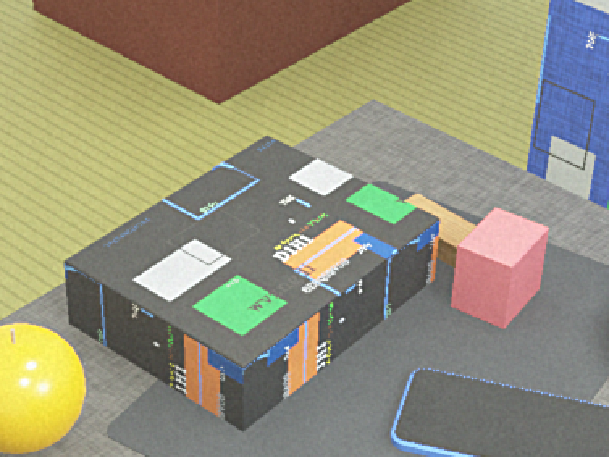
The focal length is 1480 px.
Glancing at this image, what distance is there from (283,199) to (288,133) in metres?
1.406

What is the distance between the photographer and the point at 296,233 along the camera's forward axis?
1044mm

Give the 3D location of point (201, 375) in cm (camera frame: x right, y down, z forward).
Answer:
(-6.8, 9.6, 96.5)

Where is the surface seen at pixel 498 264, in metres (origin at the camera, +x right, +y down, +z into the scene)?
(0.134, 0.025, 1.026)

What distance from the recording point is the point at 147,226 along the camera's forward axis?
41.14 inches

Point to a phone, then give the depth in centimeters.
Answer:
[520, 433], 95.9 centimeters

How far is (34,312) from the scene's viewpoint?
3.469 feet

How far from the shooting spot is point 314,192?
1.084m

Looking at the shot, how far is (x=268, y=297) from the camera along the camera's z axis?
0.985 meters

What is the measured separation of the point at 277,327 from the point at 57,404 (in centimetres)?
15.1

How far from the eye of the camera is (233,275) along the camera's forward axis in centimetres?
100.3

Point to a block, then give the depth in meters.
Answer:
[498,267], 1.028 meters

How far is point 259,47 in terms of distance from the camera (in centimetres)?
255.5

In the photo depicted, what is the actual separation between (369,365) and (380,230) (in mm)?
98

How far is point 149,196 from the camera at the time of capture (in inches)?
91.26

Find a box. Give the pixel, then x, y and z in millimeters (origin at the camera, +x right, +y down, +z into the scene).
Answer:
[251,278], at (-36, 34, 1001)

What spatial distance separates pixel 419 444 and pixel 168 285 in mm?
198
